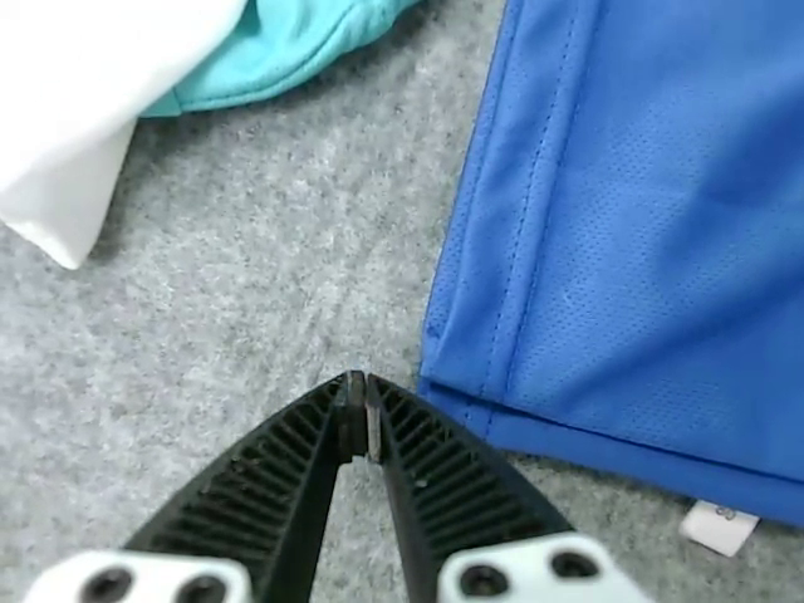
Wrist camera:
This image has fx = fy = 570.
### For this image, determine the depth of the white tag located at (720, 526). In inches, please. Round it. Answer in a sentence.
From where the picture was taken, the white tag located at (720, 526) is about 5 in away.

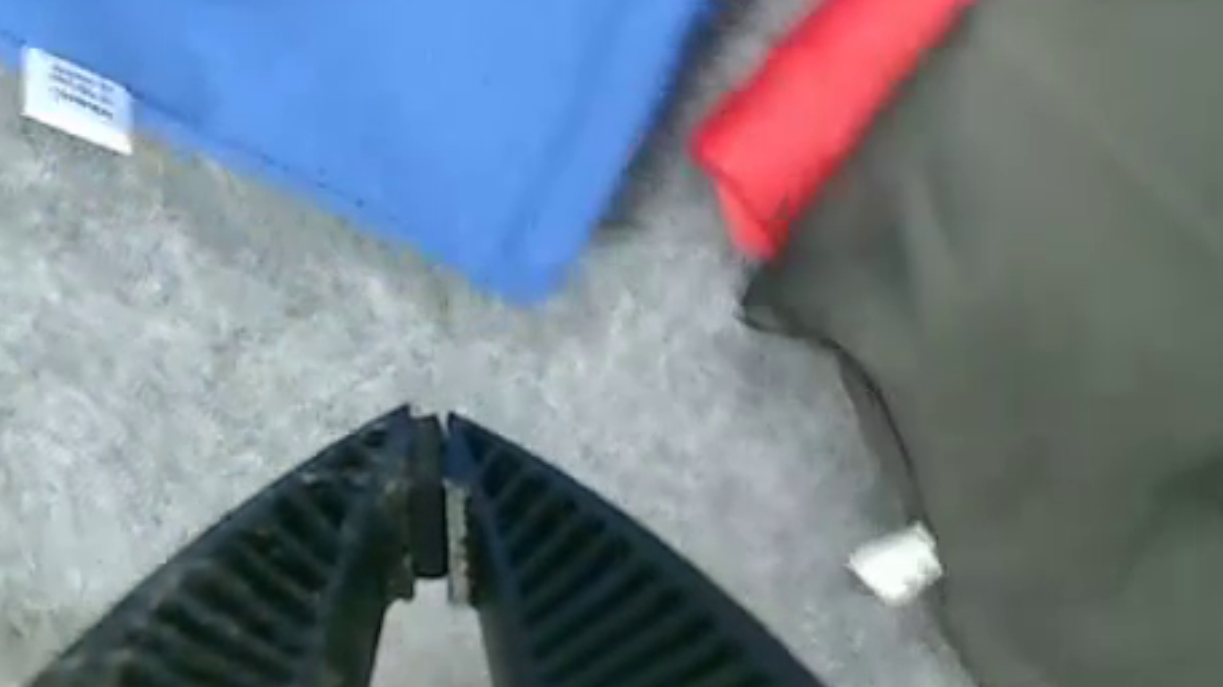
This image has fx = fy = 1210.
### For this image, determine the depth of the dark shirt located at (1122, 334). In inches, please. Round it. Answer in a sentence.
From where the picture was taken, the dark shirt located at (1122, 334) is about 7 in away.

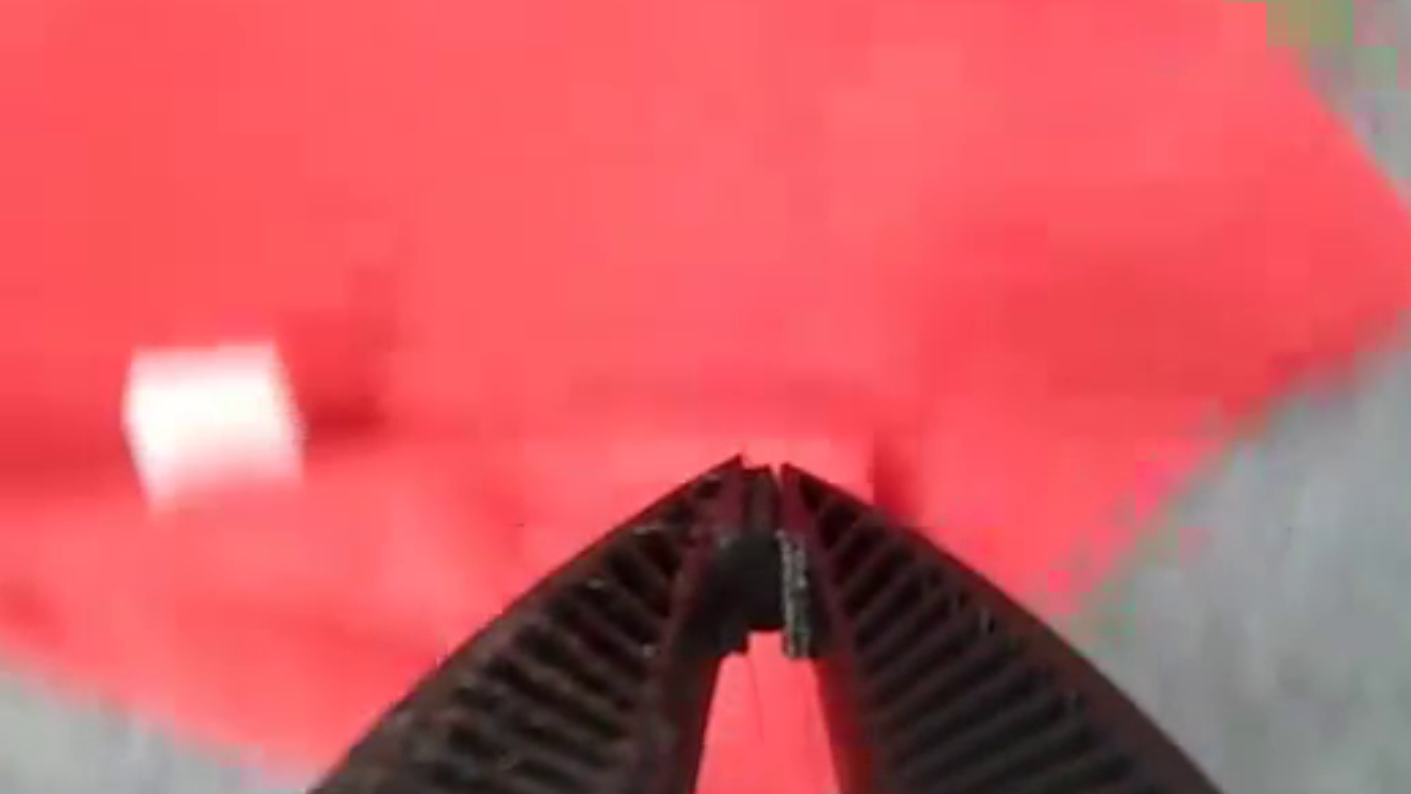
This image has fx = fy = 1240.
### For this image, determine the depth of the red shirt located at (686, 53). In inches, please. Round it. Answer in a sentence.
From where the picture was taken, the red shirt located at (686, 53) is about 6 in away.

